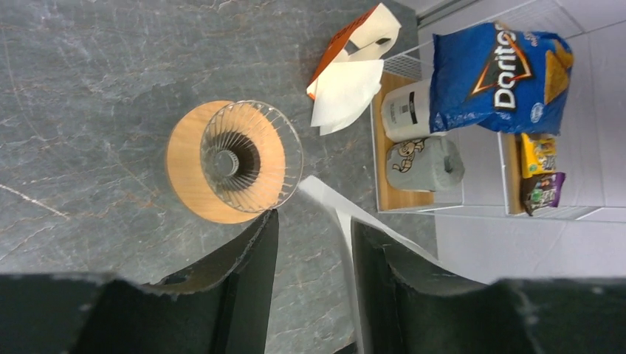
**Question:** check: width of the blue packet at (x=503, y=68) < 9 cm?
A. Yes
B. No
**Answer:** B.

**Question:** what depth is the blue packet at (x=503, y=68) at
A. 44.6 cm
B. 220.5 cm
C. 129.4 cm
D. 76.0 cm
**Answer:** A.

